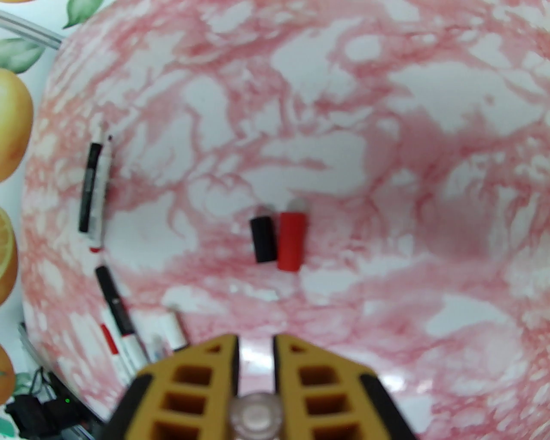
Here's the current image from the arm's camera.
shallower of the red cap at pixel <293, 241> and the pale cap at pixel <253, 414> ... pale cap
the black cap at pixel <263, 238> maximum length (mm) ... 31
the black cap at pixel <263, 238> est. width (mm) ... 16
